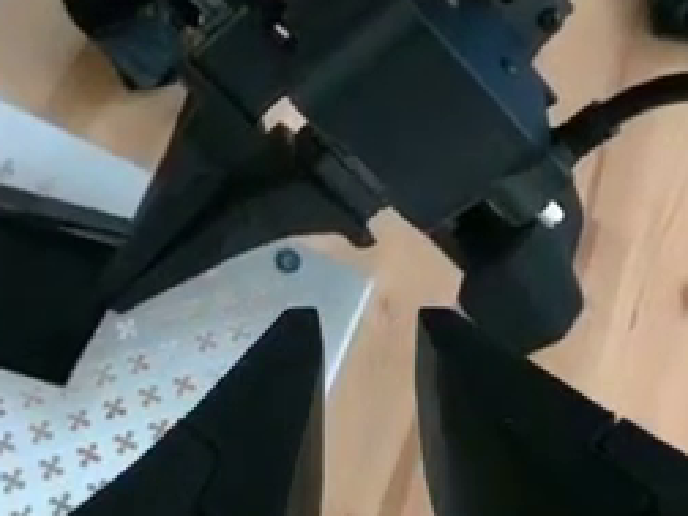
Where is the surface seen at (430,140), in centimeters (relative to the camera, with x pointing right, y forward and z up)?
(1.7, 17.9, 2.4)

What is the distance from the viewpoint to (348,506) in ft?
1.424

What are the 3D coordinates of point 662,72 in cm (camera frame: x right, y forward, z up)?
(21.6, 60.5, 12.7)

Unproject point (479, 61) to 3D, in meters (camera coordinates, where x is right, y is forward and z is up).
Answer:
(0.026, 0.174, 0.039)

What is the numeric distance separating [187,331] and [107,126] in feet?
0.766

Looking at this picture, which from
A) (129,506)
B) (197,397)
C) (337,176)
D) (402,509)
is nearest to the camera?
(129,506)

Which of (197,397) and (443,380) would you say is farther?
(197,397)

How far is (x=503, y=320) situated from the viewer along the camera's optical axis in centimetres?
24.7

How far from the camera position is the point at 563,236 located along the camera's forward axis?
251 mm

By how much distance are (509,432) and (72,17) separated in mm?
457

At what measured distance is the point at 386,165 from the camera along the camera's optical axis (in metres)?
0.184

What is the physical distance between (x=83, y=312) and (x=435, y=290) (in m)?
0.255

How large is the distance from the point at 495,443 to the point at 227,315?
0.223 m

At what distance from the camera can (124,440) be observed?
0.890 feet

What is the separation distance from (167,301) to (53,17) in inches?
11.39

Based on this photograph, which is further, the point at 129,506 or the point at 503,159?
the point at 503,159

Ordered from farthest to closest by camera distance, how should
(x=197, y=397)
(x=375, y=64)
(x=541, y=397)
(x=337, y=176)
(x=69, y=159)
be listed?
(x=69, y=159) → (x=197, y=397) → (x=337, y=176) → (x=375, y=64) → (x=541, y=397)

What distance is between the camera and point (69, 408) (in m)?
0.271

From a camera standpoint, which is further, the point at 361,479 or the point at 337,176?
the point at 361,479

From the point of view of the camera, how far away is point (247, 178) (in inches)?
9.65

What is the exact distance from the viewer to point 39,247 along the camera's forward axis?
0.279m

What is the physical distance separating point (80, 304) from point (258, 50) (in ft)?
0.355

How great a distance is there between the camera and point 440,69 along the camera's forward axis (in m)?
0.169
